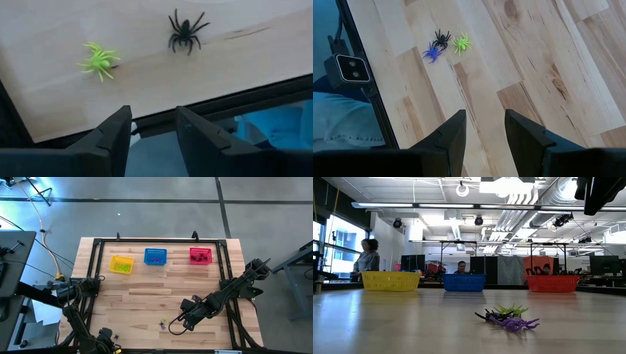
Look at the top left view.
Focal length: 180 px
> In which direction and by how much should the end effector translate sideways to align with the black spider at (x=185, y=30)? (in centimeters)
Right: 2.7 centimeters.
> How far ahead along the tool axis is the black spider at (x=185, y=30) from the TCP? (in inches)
2.0 inches.
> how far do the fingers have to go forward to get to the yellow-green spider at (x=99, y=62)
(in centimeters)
5.5 centimeters.
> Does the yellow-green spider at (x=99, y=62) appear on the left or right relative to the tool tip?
Left.
